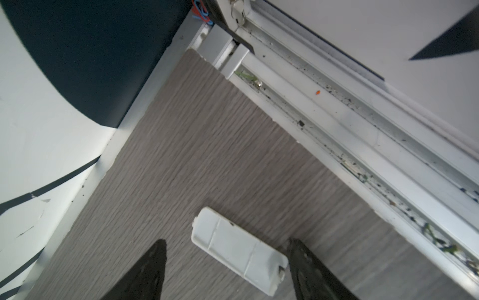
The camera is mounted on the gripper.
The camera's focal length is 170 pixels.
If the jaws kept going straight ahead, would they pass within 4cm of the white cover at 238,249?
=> yep
